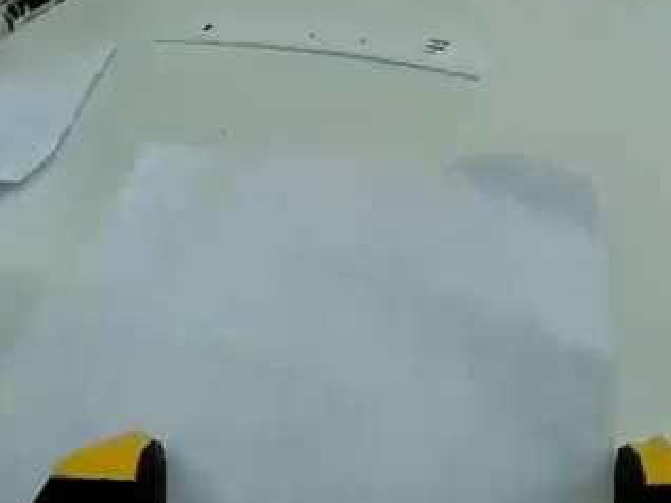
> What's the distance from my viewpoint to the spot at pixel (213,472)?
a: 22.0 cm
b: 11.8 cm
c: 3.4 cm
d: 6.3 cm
b: 11.8 cm
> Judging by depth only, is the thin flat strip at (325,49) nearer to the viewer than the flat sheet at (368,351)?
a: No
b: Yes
a: No
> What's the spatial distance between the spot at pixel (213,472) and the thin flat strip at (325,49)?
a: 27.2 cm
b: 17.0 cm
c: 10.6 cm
a: 27.2 cm
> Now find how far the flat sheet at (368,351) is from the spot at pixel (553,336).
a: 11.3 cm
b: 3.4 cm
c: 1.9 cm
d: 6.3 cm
d: 6.3 cm
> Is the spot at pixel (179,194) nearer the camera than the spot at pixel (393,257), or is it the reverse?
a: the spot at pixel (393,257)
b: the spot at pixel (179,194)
a: the spot at pixel (393,257)
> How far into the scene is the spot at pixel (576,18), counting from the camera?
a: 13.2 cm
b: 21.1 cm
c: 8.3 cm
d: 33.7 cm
d: 33.7 cm
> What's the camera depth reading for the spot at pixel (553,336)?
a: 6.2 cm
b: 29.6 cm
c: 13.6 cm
c: 13.6 cm
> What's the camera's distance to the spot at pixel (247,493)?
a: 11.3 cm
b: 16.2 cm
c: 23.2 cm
a: 11.3 cm
